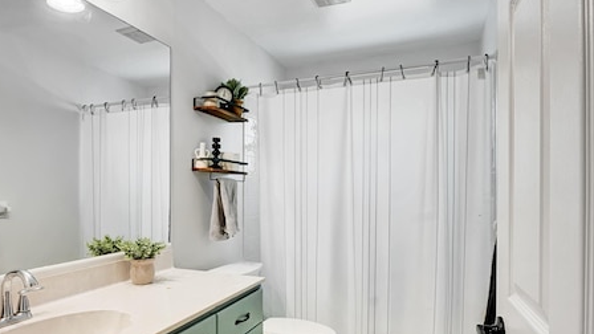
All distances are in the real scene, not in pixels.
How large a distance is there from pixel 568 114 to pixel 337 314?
2.27 m

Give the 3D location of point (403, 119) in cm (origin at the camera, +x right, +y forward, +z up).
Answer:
(66, 252, 29)

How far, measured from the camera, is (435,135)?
2.44m

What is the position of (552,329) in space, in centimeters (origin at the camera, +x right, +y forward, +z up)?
(40, 63, -26)

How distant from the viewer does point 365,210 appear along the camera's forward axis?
101 inches

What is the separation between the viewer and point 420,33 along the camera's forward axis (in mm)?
3055

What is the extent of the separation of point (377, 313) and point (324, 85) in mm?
1590

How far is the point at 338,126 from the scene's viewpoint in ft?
8.69

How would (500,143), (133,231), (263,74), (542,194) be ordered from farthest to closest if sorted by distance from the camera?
(263,74)
(133,231)
(500,143)
(542,194)

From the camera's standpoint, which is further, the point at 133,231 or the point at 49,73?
the point at 133,231

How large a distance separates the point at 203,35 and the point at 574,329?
2356 mm

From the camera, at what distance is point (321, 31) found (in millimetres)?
2947

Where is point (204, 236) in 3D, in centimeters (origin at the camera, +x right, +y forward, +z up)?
(-57, 236, -43)

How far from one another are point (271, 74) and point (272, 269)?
1.67 meters

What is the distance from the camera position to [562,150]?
1.99 ft

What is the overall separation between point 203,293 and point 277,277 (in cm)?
125

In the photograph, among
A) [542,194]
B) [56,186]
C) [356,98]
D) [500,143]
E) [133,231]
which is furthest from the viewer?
[356,98]

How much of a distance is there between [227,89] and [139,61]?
61 cm

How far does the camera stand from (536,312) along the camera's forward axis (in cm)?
74

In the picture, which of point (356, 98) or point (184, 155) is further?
point (356, 98)

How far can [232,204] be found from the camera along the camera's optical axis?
2491 mm

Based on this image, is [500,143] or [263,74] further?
[263,74]

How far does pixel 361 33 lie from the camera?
3009 millimetres
